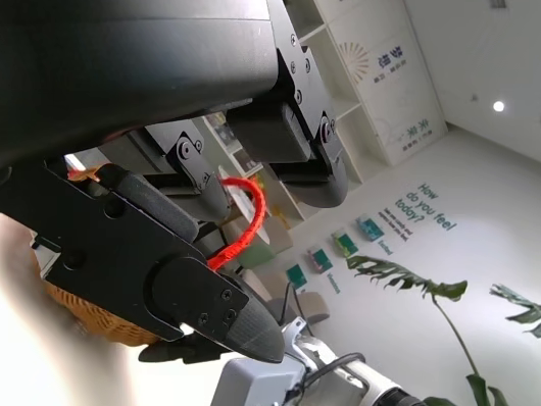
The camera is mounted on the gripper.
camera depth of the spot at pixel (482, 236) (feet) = 9.8
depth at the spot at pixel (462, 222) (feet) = 10.4
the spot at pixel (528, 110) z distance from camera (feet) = 9.3
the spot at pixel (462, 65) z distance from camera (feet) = 10.5
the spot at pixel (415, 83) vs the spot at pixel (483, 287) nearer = spot at pixel (483, 287)
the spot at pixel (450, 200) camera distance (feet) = 11.1
